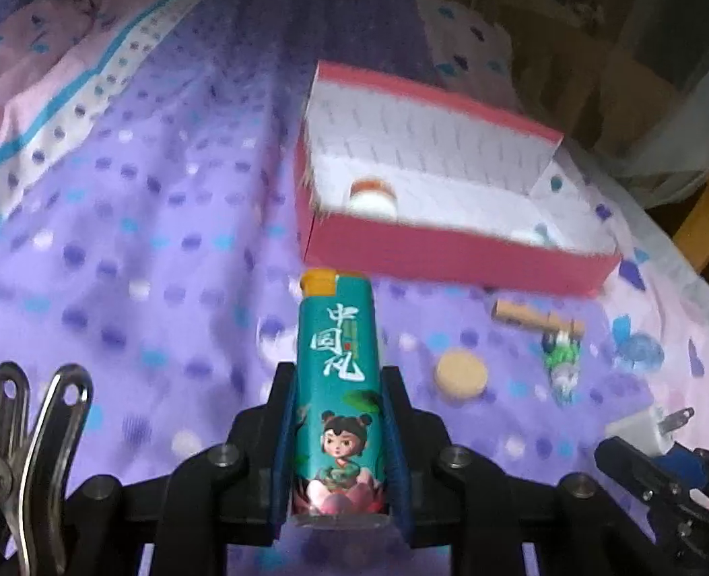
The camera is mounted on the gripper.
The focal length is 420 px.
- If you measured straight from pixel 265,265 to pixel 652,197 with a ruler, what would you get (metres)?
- roughly 0.672 m
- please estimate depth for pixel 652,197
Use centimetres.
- roughly 57.1 cm
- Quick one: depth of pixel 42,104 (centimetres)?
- roughly 28.7 cm
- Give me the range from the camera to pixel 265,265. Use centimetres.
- roughly 25.6 cm
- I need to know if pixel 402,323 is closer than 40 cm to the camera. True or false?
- true
